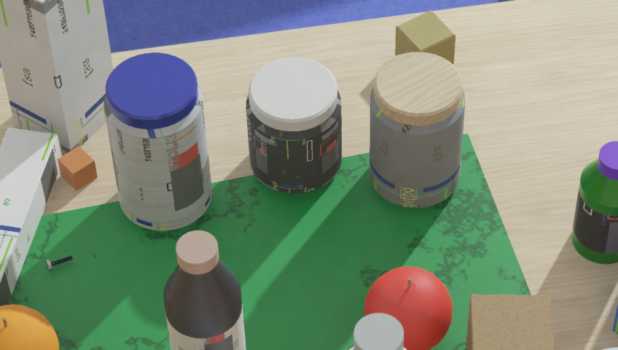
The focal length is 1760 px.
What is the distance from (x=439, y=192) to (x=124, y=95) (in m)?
0.284

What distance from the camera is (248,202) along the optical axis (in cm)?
151.3

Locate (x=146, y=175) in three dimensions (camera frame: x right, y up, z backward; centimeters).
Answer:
(-13.3, 0.0, -143.3)

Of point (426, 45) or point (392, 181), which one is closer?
point (392, 181)

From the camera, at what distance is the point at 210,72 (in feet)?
5.304

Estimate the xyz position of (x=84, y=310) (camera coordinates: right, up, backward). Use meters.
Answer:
(-0.184, -0.112, -1.443)

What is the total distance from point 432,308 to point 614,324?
0.158 meters

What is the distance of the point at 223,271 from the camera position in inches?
50.22

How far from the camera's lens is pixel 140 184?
4.740 feet

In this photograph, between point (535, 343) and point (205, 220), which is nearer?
point (535, 343)

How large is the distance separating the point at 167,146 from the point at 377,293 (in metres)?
0.205

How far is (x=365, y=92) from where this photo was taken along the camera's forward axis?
159.7 centimetres

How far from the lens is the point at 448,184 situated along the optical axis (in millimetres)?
1491

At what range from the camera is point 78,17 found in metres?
1.464

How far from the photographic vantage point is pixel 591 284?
1.454m

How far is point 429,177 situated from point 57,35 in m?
0.330

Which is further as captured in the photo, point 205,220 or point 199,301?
point 205,220
